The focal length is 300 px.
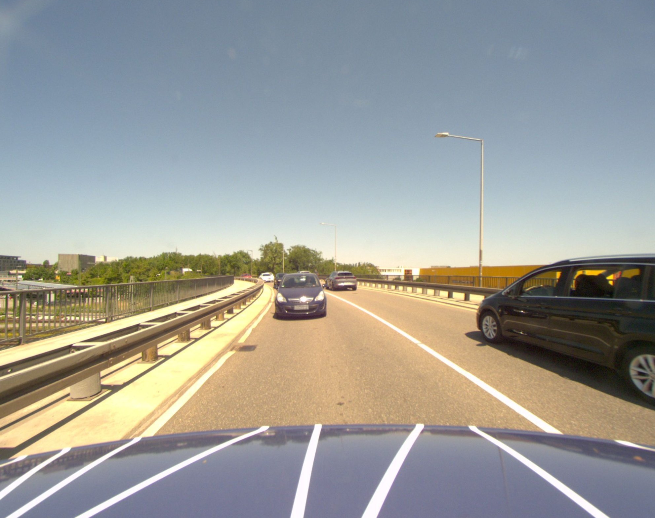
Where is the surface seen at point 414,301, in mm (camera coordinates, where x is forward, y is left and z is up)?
(15277, -4417, -2153)

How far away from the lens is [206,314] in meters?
6.34

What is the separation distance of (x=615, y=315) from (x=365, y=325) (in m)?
5.83

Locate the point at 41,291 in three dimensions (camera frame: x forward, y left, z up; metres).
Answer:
(76.21, 74.80, -8.57)

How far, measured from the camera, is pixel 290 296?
9429 mm

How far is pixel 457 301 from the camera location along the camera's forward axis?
14.2m

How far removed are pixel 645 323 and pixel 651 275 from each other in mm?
546

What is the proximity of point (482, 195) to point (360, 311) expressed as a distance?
33.2 feet

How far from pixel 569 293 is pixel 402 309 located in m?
7.97

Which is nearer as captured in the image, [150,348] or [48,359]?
[150,348]

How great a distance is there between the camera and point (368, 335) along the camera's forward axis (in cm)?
762

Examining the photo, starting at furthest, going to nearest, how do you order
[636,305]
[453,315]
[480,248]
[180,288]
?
[480,248] > [180,288] > [453,315] > [636,305]

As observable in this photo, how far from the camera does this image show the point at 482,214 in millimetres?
16741

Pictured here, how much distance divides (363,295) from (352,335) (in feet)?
38.4

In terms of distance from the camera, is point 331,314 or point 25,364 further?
point 331,314

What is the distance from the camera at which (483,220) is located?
16.7 m

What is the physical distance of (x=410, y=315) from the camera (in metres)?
10.6

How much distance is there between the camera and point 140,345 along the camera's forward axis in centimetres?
383

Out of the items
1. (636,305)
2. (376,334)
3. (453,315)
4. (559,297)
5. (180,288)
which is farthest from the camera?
(180,288)

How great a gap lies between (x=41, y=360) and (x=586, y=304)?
864cm

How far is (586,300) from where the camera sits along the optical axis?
440 cm

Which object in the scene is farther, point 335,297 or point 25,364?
point 335,297

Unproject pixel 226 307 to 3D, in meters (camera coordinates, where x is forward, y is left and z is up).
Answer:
(8.16, 2.77, -1.34)
